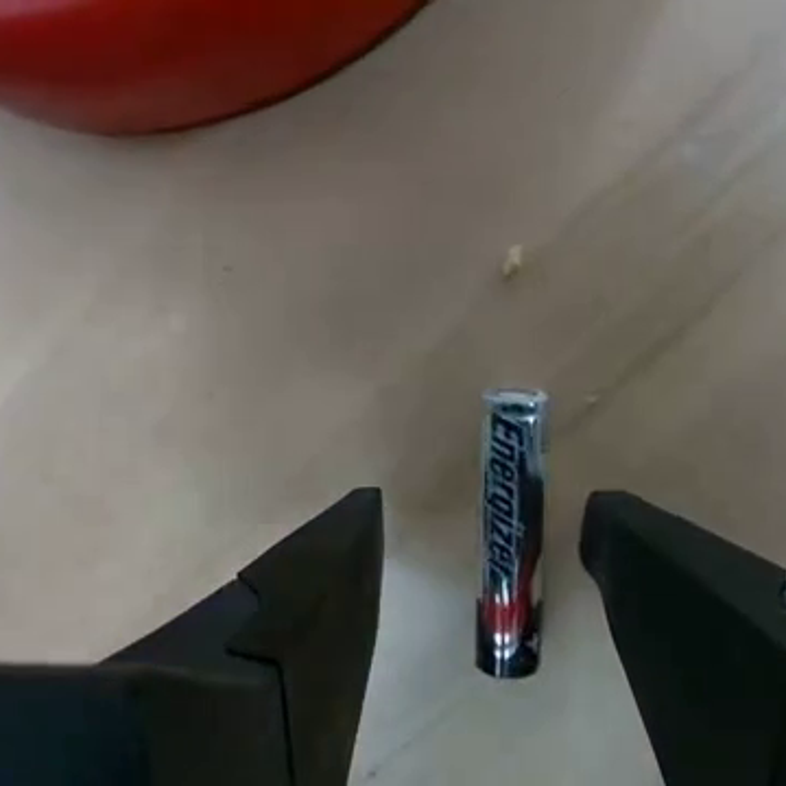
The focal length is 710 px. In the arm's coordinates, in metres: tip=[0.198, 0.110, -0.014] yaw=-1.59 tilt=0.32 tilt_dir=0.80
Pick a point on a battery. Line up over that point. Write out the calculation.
Battery: at (516, 407)
Where the gripper would land: (502, 523)
Error right in the image ≈ 0.002 m
Error up in the image ≈ 0.019 m
Image right, in the arm's axes = (cos(yaw), sin(yaw)) = (cos(-1.59), sin(-1.59)) = (-0.019, -1.000)
Image up, in the arm's axes = (-sin(yaw), cos(yaw)) = (1.000, -0.019)
Move = error right × image right + error up × image up = 0.002 × (-0.019, -1.000) + 0.019 × (1.000, -0.019) = (0.019, -0.002) m
New position = tip + move = (0.198, 0.110) + (0.019, -0.002) = (0.217, 0.108) m
Length of the move = √(0.019² + (-0.002)²) = 0.019 m
Lined up before the move (within 0.02 m)? 0.019 < 0.02, so yes
